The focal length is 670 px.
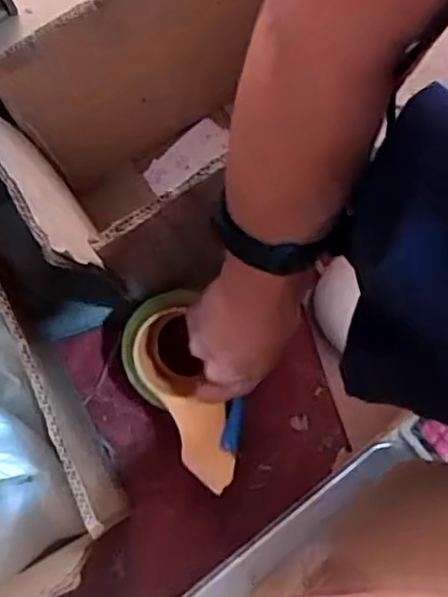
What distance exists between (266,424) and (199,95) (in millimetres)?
315

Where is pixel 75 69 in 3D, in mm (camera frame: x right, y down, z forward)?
(-111, -171, 489)

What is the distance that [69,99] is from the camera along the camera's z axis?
1.687 feet

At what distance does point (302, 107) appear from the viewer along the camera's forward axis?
0.277m

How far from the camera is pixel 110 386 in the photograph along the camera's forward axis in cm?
63.9

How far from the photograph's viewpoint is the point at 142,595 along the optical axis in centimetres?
60.8

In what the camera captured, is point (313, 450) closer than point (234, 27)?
No

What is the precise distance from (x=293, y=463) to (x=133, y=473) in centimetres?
14.7

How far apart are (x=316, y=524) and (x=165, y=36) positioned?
397 mm

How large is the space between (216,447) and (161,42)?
1.087 feet

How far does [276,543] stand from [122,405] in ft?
0.639

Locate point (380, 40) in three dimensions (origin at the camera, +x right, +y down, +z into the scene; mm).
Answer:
(59, -98, 254)

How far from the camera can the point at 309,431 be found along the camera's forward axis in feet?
2.076

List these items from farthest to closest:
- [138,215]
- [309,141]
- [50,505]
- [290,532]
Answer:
[290,532] → [50,505] → [138,215] → [309,141]

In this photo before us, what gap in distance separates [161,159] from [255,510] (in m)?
0.342

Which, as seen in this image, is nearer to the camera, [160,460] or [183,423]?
[183,423]

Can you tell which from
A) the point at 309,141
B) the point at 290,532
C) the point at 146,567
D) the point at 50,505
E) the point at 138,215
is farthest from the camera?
the point at 146,567

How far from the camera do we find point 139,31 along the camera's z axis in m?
0.497

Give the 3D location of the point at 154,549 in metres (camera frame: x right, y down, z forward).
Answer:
(-0.062, 0.221, 0.603)

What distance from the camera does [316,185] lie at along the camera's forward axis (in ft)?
1.047

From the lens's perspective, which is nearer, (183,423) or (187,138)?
(183,423)

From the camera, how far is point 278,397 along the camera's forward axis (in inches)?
25.01

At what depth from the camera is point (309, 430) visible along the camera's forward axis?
2.075 feet
